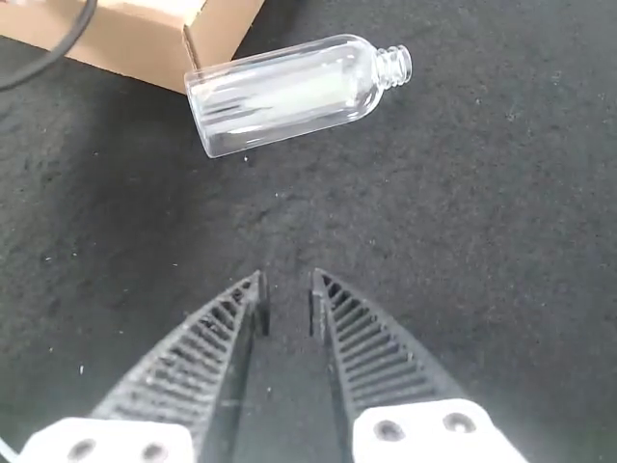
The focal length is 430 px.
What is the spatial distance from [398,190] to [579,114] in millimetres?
113

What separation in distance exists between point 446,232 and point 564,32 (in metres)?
0.156

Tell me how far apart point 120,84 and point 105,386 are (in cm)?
16.4

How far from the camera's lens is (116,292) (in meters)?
0.203

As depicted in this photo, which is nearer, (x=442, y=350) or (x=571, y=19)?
(x=442, y=350)

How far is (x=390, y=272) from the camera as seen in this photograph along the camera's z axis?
0.206m

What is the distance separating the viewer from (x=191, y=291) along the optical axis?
0.203 m

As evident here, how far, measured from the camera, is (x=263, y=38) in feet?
0.855

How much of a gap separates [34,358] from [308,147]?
162 mm

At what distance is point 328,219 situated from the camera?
0.217 metres

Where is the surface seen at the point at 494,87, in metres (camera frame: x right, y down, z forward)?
(0.101, -0.082, 0.246)

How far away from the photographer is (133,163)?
22.9cm

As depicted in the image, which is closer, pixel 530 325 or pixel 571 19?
pixel 530 325

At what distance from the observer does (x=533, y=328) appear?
0.644ft

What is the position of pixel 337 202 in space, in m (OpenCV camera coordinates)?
(0.011, -0.015, 0.220)

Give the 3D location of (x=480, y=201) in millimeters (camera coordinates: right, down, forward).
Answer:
(83, -16, 220)

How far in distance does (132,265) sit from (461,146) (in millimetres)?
178

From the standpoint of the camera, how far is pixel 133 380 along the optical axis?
10.2 cm

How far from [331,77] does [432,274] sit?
10.5cm

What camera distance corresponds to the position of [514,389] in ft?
0.614
